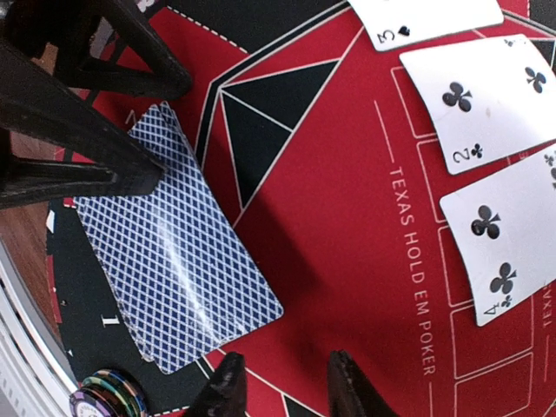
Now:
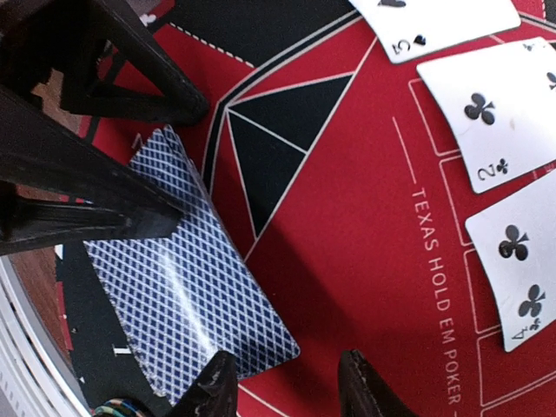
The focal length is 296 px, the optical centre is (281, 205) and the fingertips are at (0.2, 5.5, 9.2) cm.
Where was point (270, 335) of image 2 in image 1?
[256, 296]
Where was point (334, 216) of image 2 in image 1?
[316, 190]
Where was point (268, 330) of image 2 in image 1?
[254, 291]
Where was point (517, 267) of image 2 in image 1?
[489, 245]
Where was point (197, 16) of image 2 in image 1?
[195, 1]
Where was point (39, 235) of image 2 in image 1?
[30, 190]
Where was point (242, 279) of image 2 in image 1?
[231, 243]
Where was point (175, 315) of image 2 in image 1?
[165, 277]
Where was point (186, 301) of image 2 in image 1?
[176, 263]
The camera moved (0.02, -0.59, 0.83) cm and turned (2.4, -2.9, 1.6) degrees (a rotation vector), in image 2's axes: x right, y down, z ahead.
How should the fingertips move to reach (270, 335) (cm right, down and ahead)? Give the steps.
Same point in image 1: (256, 296)
Lens distortion: too large to triangulate
Depth ≈ 9.2 cm
Right of the camera ≈ -0.4 cm
Down from the camera ≈ 4.3 cm
From the fingertips = (right, down, depth) - fingertips = (-0.4, 4.3, 9.2) - (0.2, 5.5, 9.2) = (-0.6, -1.2, 0.0) cm
If I closed now, would that point be between the fingertips? maybe
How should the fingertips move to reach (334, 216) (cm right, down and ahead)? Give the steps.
Same point in image 1: (316, 190)
Lens distortion: small
With the camera's turn undone = (316, 190) rotated by (-2.4, 2.9, -1.6) degrees = (331, 201)
Shift in y = 201 - 216 = -15 px
Pixels from centre = 201 - 205 = -4 px
Depth = (focal length × move down - pixels from centre × move ahead) / shift = (296 × (-0.59) - (-4) × 0.83) / (-15) = (-174.64 - (-3.32)) / (-15) = -171.32 / (-15) = 11.4 cm
Right of the camera = (x - centre x) × depth / focal length = (334 - 281) × 11.4 / 296 = 2.0 cm
Down from the camera = (y - centre y) × depth / focal length = (216 - 205) × 11.4 / 296 = 0.4 cm
From the fingertips = (right, down, depth) - fingertips = (2.0, 0.4, 11.4) - (0.2, 5.5, 9.2) = (1.8, -5.1, 2.2) cm
If I closed now, would that point be between the fingertips? no
